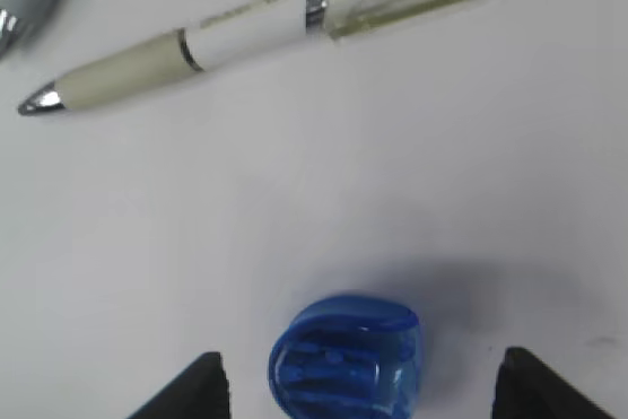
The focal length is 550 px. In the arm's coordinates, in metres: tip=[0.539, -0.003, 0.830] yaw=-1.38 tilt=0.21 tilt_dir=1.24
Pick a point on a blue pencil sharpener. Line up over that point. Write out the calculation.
Blue pencil sharpener: at (348, 371)
Spot straight below the gripper: (373, 317)
Error right in the image ~ -0.006 m
Error up in the image ~ -0.015 m
Image right, in the arm's axes = (cos(yaw), sin(yaw)) = (cos(-1.38), sin(-1.38)) = (0.190, -0.982)
Image up, in the arm's axes = (-sin(yaw), cos(yaw)) = (0.982, 0.190)
Move = error right * image right + error up * image up = -0.006 * (0.190, -0.982) + (-0.015) * (0.982, 0.190) = (-0.016, 0.003) m
Goal = tip + move = (0.539, -0.003) + (-0.016, 0.003) = (0.523, 0.000) m
Length of the move = sqrt((-0.016)**2 + 0.003**2) = 0.016 m
Lined up before moving (within 0.02 m)? 0.016 < 0.02, so yes
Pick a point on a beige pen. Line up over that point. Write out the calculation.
Beige pen: at (192, 51)
Spot straight below the gripper: (373, 317)
Error right in the image ~ -0.051 m
Error up in the image ~ 0.065 m
Image right, in the arm's axes = (cos(yaw), sin(yaw)) = (cos(-1.38), sin(-1.38)) = (0.190, -0.982)
Image up, in the arm's axes = (-sin(yaw), cos(yaw)) = (0.982, 0.190)
Move = error right * image right + error up * image up = -0.051 * (0.190, -0.982) + 0.065 * (0.982, 0.190) = (0.054, 0.062) m
Goal = tip + move = (0.539, -0.003) + (0.054, 0.062) = (0.593, 0.059) m
Length of the move = sqrt(0.054**2 + 0.062**2) = 0.082 m
Lined up before moving (within 0.02 m)? 0.082 >= 0.02, so no
